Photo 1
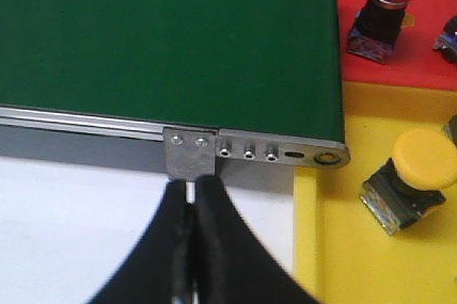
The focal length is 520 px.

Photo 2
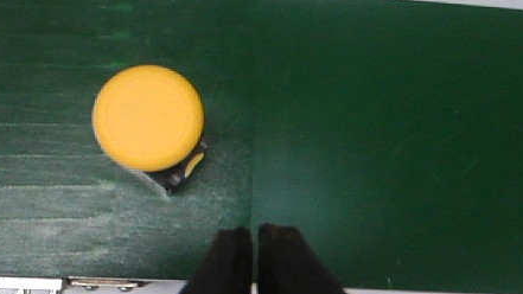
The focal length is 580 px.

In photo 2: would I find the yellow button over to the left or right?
left

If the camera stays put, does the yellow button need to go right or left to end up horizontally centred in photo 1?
left

